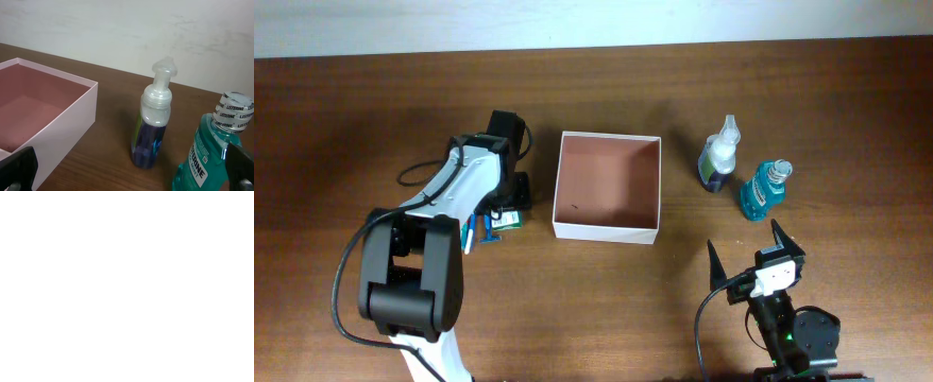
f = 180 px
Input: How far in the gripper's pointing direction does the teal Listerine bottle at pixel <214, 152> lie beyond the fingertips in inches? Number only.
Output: 2.6
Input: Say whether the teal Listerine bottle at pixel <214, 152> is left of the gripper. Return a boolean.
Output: False
